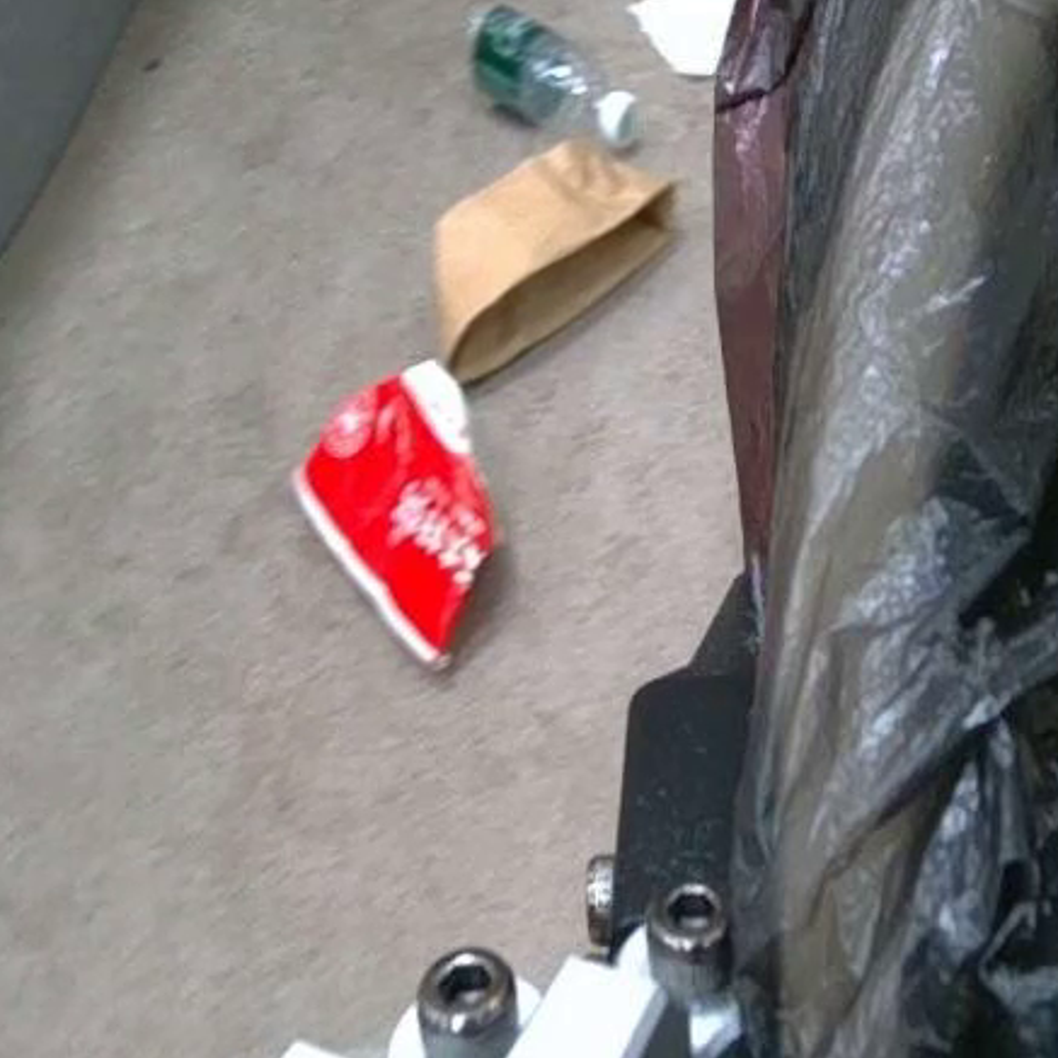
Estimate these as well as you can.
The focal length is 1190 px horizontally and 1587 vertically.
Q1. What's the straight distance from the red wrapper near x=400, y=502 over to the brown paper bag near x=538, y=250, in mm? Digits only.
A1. 170

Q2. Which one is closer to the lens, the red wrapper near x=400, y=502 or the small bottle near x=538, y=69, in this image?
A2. red wrapper

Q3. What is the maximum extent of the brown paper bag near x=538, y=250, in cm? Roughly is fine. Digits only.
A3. 18

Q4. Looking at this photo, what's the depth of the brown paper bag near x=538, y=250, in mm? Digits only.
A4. 765

